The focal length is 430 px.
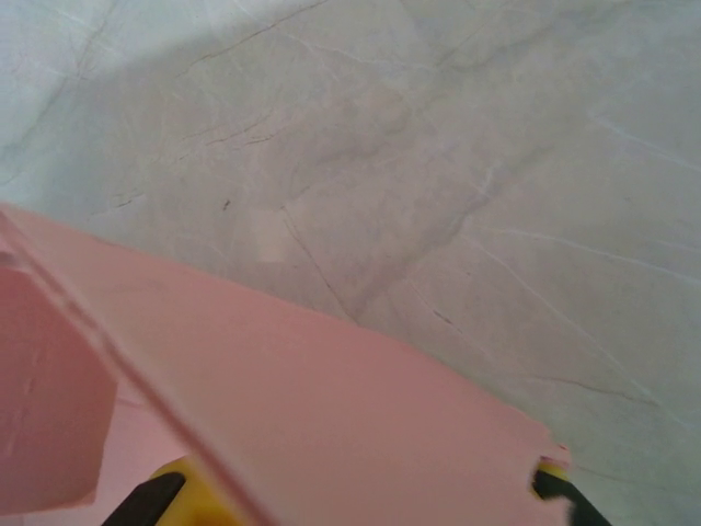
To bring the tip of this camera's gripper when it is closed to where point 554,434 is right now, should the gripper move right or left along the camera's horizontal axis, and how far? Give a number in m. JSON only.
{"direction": "right", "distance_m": 0.046}

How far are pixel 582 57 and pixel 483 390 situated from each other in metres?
0.08

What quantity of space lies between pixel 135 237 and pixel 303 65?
0.09 metres

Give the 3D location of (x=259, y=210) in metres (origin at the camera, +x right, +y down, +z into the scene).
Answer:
(-0.028, -0.017, 0.140)

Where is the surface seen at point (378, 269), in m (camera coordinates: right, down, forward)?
(0.009, 0.001, 0.119)

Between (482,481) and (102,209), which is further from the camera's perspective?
(102,209)

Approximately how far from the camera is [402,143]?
116 mm

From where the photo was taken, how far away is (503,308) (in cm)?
10.3

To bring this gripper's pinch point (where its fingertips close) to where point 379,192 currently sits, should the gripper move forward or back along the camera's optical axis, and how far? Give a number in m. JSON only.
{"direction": "forward", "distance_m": 0.027}

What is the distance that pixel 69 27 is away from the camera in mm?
198

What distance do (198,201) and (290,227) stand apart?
0.04 metres

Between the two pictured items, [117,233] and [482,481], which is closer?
[482,481]

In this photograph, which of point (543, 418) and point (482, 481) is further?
point (543, 418)

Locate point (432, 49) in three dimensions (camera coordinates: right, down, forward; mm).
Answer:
(23, -57, 113)

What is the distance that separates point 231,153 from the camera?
0.480ft

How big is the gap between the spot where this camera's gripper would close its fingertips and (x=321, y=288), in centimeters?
4.6

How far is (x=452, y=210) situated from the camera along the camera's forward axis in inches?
4.31

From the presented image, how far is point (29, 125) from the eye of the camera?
0.700ft

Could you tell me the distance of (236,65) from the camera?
147mm

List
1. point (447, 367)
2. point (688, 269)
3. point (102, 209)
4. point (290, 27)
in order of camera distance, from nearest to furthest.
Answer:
1. point (688, 269)
2. point (447, 367)
3. point (290, 27)
4. point (102, 209)

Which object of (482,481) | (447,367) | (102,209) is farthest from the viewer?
(102,209)

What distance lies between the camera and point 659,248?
8.8 cm

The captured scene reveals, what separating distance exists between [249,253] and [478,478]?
0.327ft

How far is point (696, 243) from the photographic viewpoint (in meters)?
0.09

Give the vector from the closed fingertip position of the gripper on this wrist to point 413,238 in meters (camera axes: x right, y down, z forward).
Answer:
(0.017, -0.042, 0.021)

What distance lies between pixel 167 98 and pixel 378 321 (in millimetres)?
120

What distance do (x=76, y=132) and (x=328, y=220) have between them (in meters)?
0.14
